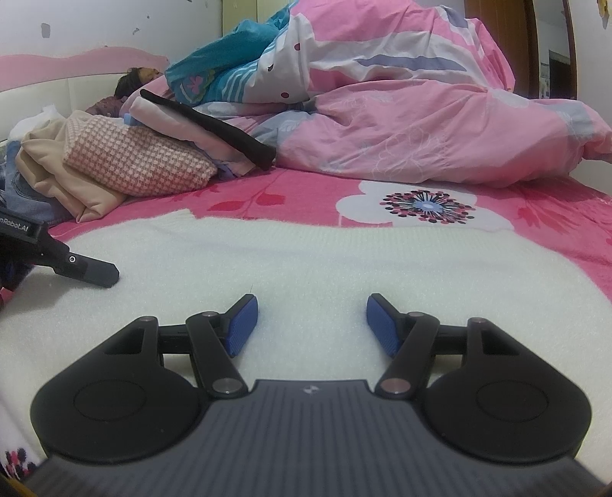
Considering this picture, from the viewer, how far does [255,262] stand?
17.5cm

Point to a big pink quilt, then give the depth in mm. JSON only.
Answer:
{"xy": [421, 115], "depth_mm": 481}

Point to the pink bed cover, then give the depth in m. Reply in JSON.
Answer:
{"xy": [554, 213], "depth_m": 0.350}

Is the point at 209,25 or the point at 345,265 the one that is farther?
the point at 209,25

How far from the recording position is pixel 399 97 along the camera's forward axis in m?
0.530

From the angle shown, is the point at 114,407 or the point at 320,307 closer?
the point at 114,407

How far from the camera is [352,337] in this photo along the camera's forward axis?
0.117 m

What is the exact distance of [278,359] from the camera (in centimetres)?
10.7

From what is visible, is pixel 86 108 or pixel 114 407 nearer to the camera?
pixel 114 407

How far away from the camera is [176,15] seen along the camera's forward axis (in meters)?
1.405

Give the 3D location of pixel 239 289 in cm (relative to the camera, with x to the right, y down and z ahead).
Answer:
(-4.0, 2.9, 14.9)

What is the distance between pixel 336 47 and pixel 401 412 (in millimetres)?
725

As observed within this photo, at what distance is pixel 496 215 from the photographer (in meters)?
0.348

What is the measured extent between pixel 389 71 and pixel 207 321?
2.154 ft

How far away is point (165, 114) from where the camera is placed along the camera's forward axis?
43.0cm

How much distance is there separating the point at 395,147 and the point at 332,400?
48.8 centimetres

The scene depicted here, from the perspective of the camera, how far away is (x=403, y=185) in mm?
462

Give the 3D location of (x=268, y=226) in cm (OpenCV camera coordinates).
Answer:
(-3.6, -0.9, 23.0)

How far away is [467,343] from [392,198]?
364 mm
